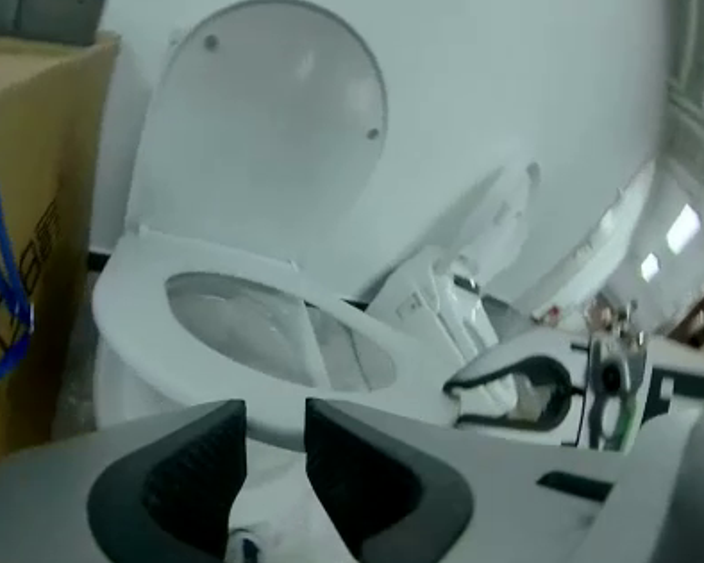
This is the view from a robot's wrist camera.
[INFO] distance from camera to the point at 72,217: 31 centimetres
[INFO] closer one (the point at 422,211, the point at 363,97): the point at 363,97
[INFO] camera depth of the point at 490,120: 81 centimetres
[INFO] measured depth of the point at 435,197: 98 centimetres
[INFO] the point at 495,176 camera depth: 103 centimetres
